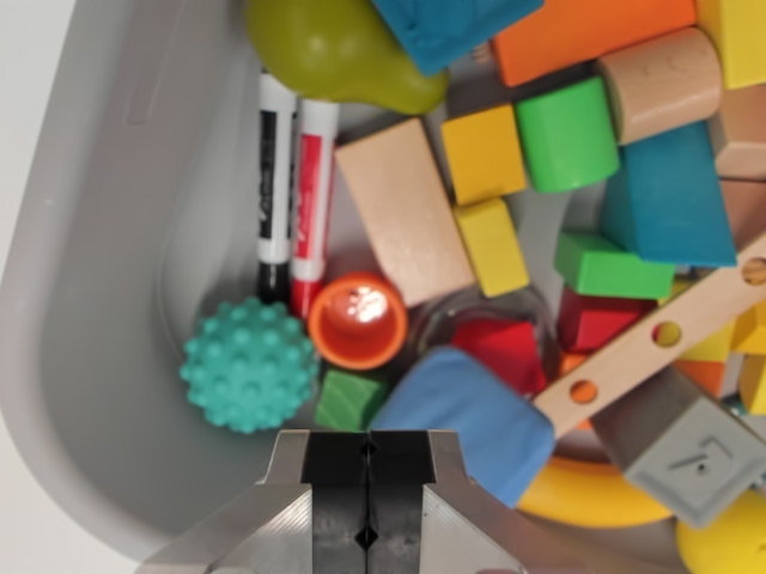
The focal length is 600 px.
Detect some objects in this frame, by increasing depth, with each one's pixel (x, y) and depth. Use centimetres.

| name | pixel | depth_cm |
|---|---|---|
| green pear | [333, 50] | 24.7 |
| green cylinder block | [567, 134] | 28.2 |
| blue block | [505, 440] | 28.4 |
| teal spiky ball | [250, 365] | 28.7 |
| yellow block | [487, 230] | 28.9 |
| yellow block | [484, 152] | 28.9 |
| gray block | [669, 438] | 29.1 |
| blue block | [664, 203] | 29.3 |
| black marker | [278, 104] | 29.4 |
| red marker | [320, 121] | 29.8 |
| wooden strip with holes | [705, 307] | 30.0 |
| yellow block | [717, 347] | 33.4 |
| orange cup | [359, 321] | 34.5 |

